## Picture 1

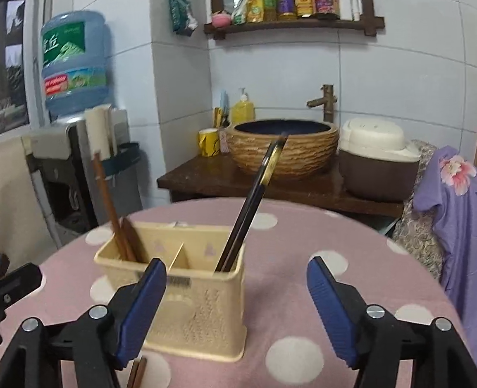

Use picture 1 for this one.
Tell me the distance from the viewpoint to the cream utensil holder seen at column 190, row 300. 8.4 inches
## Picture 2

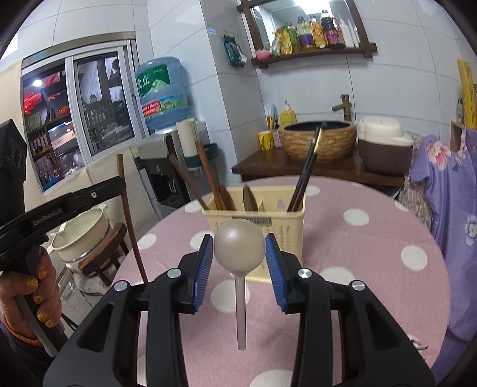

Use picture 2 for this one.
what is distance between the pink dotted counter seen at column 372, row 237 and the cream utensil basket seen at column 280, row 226 10.2 inches
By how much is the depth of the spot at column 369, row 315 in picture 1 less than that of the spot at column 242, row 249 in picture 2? 1.8 inches
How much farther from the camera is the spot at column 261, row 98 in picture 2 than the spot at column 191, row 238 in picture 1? 32.9 inches
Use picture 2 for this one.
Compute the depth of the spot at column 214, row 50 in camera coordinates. 28.1 inches
